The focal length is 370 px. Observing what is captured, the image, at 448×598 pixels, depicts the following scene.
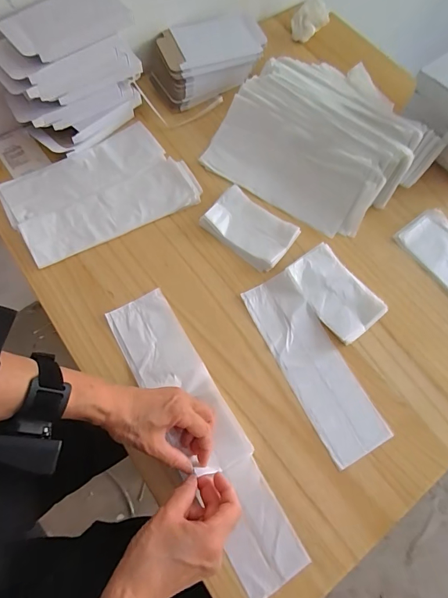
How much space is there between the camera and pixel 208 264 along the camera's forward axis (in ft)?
1.737

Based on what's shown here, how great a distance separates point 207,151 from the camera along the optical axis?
0.581 meters

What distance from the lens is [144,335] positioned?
48.3 centimetres

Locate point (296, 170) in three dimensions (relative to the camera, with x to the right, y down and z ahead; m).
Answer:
(0.110, -0.198, 0.555)

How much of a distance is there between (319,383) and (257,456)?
118 millimetres

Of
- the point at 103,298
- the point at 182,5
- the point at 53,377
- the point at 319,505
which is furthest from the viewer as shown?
the point at 182,5

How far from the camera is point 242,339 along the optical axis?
486 millimetres

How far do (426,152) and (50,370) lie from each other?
579mm

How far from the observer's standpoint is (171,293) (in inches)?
19.84

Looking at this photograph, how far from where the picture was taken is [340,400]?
18.17 inches

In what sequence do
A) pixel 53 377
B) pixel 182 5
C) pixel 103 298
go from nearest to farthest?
1. pixel 53 377
2. pixel 103 298
3. pixel 182 5

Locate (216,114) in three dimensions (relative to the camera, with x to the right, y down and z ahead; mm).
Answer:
(-13, -318, 620)

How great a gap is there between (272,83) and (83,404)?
53.5cm

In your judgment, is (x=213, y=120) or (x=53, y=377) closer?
(x=53, y=377)

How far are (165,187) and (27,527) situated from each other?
1.569ft

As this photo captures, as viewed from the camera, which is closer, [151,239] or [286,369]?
[286,369]

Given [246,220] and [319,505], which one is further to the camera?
[246,220]

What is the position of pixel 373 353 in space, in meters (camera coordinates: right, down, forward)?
(0.198, 0.071, 0.489)

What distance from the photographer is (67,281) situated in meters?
0.501

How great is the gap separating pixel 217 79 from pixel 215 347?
0.450 metres

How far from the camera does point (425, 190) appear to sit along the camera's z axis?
577 millimetres

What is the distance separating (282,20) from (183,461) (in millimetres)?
788

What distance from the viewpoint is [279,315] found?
1.644ft
